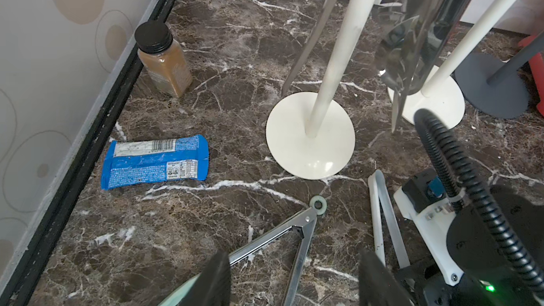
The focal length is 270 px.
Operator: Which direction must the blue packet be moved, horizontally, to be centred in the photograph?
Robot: right
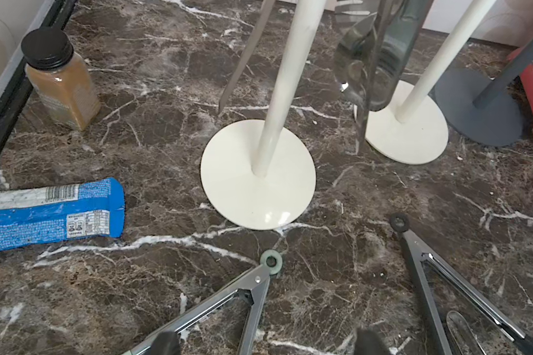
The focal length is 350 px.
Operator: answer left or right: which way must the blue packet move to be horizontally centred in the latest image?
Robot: right
